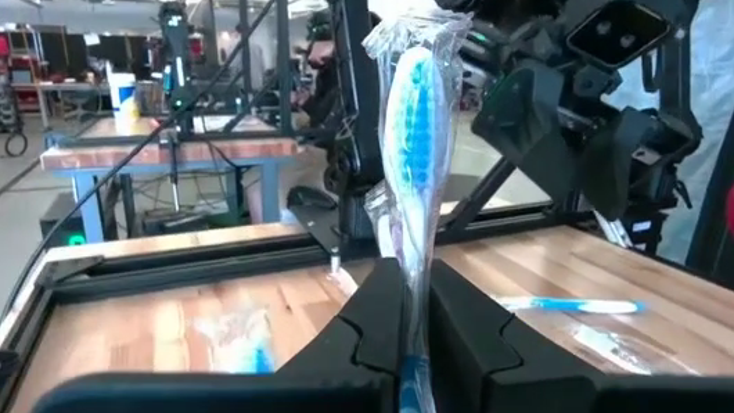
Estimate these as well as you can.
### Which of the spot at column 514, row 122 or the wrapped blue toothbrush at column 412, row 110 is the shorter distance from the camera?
wrapped blue toothbrush at column 412, row 110

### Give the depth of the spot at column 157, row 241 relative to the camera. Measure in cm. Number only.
63.1

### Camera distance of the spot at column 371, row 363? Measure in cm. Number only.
5.9

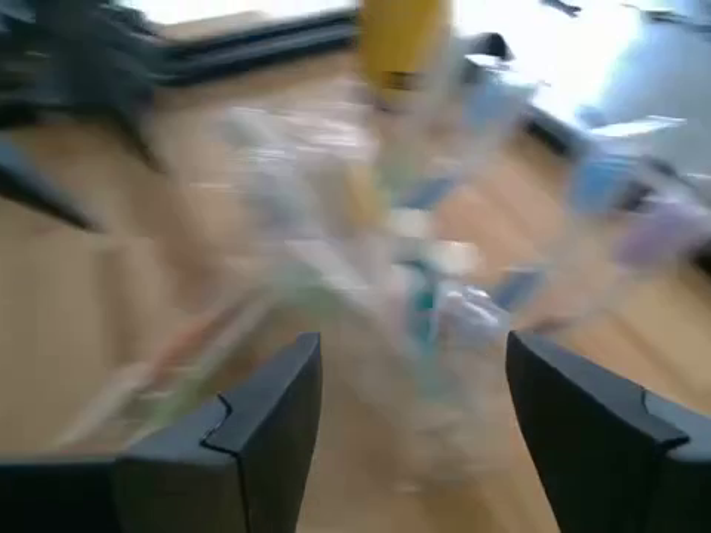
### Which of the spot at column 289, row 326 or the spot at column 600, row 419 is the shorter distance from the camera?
spot at column 600, row 419

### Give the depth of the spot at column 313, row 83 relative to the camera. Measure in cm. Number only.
52.9

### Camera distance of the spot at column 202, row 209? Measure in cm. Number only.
40.0

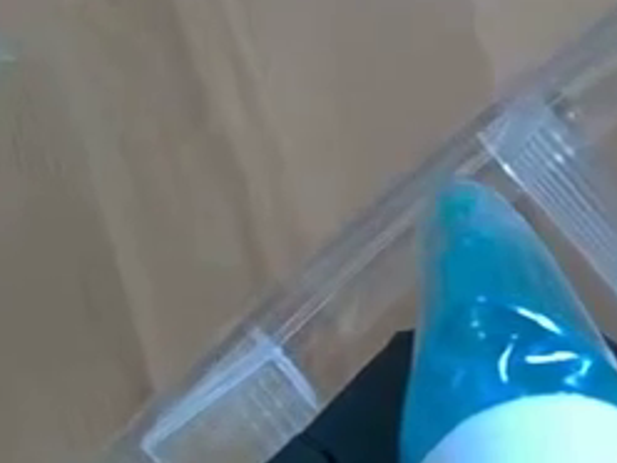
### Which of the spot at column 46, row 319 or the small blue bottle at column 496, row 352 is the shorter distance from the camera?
small blue bottle at column 496, row 352

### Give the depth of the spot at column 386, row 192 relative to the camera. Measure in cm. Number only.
17.2

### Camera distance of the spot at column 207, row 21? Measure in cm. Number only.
17.8

